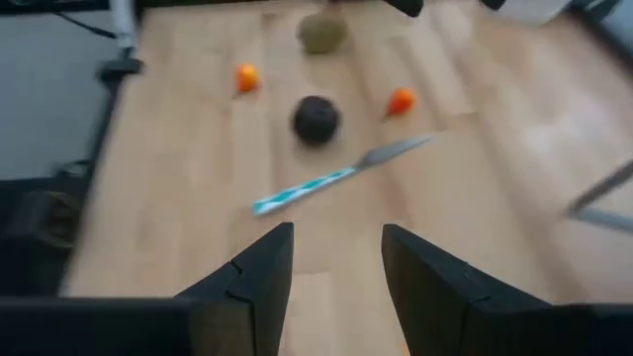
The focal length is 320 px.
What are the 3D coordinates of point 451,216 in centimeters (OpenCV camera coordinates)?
(14.5, 3.8, 33.8)

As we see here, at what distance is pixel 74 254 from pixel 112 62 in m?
0.287

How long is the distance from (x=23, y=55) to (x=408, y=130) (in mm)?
571

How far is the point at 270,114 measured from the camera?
0.414m

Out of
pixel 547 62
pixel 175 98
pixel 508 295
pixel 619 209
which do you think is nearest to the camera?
pixel 508 295

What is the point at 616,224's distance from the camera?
1.087 feet

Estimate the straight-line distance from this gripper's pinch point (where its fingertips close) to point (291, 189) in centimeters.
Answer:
23.6

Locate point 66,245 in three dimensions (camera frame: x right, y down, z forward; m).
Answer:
(-0.231, 0.061, 0.297)

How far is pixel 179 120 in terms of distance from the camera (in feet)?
1.335

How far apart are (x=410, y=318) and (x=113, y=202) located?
0.354 metres

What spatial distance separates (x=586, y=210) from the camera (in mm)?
340

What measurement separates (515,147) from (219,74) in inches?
15.86

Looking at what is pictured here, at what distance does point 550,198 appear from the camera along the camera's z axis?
1.152ft

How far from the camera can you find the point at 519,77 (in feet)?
1.510

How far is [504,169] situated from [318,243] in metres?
0.236

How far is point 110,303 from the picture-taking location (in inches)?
1.40

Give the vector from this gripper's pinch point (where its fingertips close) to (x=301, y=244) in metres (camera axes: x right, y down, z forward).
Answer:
(-0.023, 0.045, 0.209)

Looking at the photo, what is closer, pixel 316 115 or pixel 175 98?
pixel 316 115

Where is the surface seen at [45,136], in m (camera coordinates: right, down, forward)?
(-0.329, -0.053, 0.389)

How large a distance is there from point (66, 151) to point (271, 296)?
0.419 metres

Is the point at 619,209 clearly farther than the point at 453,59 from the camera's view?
No

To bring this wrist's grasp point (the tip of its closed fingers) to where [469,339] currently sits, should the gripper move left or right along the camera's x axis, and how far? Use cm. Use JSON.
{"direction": "right", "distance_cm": 1.7}

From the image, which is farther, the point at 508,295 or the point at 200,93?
the point at 200,93

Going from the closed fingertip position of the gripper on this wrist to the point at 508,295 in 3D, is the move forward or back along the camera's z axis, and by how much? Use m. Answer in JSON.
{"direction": "back", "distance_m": 0.049}

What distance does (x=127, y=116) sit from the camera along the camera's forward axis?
410 mm

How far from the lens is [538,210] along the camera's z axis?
343 millimetres

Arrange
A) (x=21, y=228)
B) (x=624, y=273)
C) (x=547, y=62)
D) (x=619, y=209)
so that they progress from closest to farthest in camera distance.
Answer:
(x=21, y=228) → (x=624, y=273) → (x=619, y=209) → (x=547, y=62)
